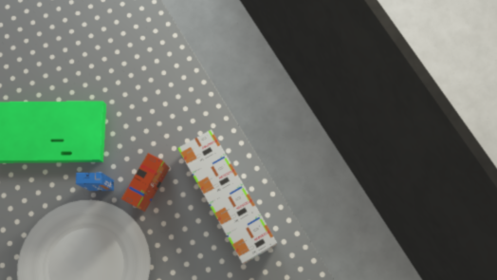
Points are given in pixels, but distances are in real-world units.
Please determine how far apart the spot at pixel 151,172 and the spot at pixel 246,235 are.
~0.21m

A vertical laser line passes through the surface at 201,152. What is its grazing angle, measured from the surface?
~90°

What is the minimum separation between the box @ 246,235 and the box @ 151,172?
~0.03m

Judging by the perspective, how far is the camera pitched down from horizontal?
~75°

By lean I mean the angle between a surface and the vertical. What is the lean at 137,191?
~89°

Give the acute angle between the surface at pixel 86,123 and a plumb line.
~90°

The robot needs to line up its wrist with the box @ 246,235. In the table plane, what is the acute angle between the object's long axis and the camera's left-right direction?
~60°

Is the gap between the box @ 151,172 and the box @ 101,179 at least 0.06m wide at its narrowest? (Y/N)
N

